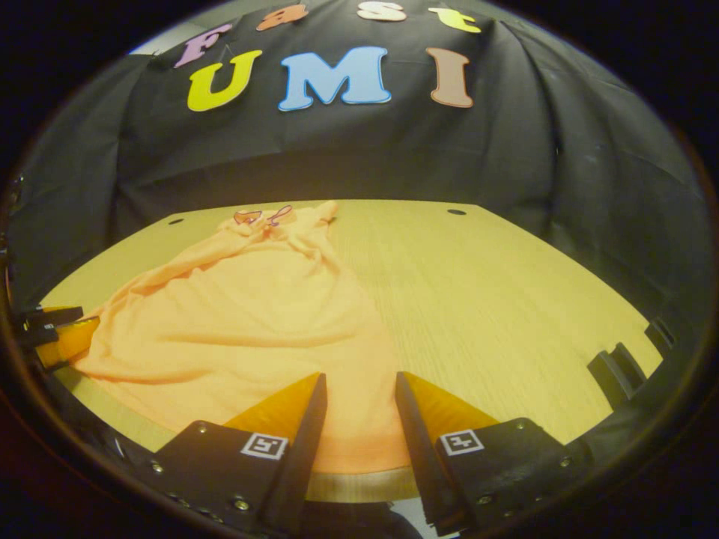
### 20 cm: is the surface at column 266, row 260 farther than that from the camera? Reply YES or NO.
YES.

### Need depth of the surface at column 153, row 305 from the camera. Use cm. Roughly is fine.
21 cm.

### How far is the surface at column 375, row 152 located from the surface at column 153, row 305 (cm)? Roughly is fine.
70 cm.

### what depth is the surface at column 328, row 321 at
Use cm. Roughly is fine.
20 cm.

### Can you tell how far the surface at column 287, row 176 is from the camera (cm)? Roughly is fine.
68 cm.

